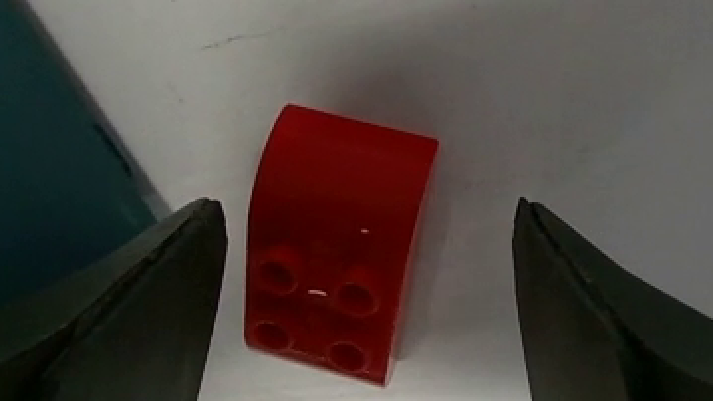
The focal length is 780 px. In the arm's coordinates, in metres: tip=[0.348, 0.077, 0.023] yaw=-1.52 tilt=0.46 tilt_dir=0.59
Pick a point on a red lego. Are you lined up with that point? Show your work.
Red lego: at (342, 183)
Going straight down, the gripper lands at: (368, 221)
Gap right in the picture ≈ -0.004 m
Gap up in the picture ≈ 0.010 m
Picture right, in the arm's axes = (cos(yaw), sin(yaw)) = (cos(-1.52), sin(-1.52)) = (0.051, -0.999)
Picture up, in the arm's axes = (-sin(yaw), cos(yaw)) = (0.999, 0.051)
Move = gap right × picture right + gap up × picture up = -0.004 × (0.051, -0.999) + 0.010 × (0.999, 0.051) = (0.010, 0.005) m
New position = tip + move = (0.348, 0.077) + (0.010, 0.005) = (0.358, 0.082) m
Length of the move = √(0.010² + 0.005²) = 0.011 m
Lined up (within 0.02 m)? 0.011 < 0.02, so yes
